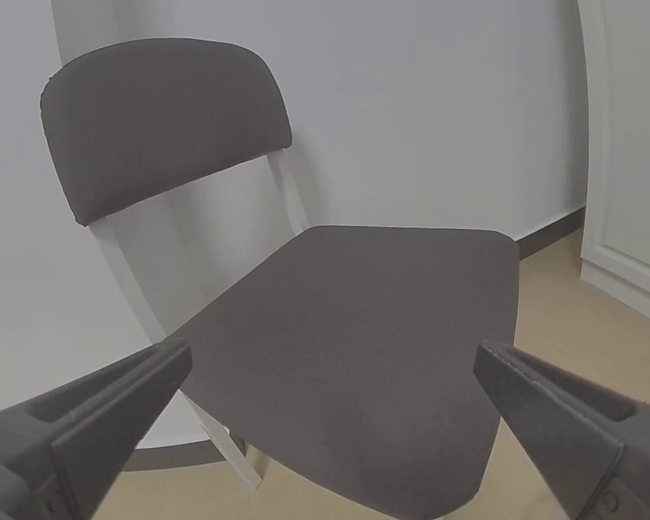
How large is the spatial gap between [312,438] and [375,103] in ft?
2.233

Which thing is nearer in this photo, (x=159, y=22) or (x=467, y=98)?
(x=159, y=22)

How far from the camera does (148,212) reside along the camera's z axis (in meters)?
0.545

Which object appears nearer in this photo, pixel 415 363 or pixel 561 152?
pixel 415 363

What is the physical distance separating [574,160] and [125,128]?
1.304m

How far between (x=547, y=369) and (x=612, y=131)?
2.863 feet

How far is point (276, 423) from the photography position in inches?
10.19

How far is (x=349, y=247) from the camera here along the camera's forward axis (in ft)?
1.607

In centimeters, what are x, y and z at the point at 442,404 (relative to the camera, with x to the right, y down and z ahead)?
(9.1, 11.7, 23.6)

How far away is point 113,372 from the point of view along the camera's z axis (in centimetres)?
7.3

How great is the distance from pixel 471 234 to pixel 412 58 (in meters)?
0.493

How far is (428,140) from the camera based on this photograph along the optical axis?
74.8cm

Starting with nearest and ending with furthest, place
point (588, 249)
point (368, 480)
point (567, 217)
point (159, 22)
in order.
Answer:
point (368, 480), point (159, 22), point (588, 249), point (567, 217)

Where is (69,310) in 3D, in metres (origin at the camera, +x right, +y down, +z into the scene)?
(-0.418, 0.102, 0.443)

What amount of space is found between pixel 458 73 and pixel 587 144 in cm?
67.3

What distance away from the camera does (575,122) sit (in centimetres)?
84.3

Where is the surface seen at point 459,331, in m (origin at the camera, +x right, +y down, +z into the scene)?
(0.129, 0.073, 0.295)

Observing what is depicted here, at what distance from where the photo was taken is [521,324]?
804 mm

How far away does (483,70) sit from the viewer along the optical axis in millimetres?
692

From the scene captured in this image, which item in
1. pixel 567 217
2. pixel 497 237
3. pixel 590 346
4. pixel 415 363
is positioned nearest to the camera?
pixel 415 363

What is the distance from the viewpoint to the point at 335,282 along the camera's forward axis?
0.418m

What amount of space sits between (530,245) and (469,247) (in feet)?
2.642
